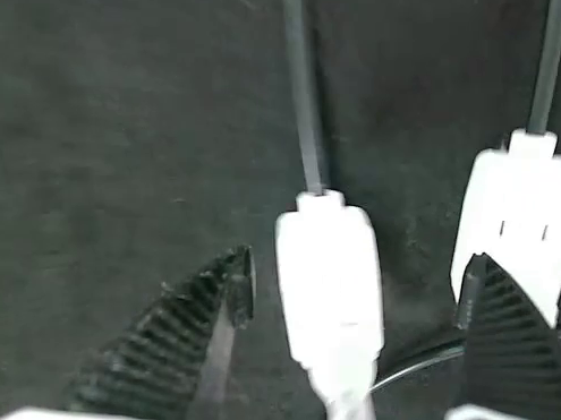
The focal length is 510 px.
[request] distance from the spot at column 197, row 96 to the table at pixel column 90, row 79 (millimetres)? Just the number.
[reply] 32
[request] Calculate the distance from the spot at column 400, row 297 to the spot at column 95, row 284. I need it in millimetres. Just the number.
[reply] 108
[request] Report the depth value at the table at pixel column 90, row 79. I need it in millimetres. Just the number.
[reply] 156
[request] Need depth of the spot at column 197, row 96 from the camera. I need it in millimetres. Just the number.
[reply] 156
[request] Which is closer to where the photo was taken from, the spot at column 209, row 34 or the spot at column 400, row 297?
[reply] spot at column 209, row 34
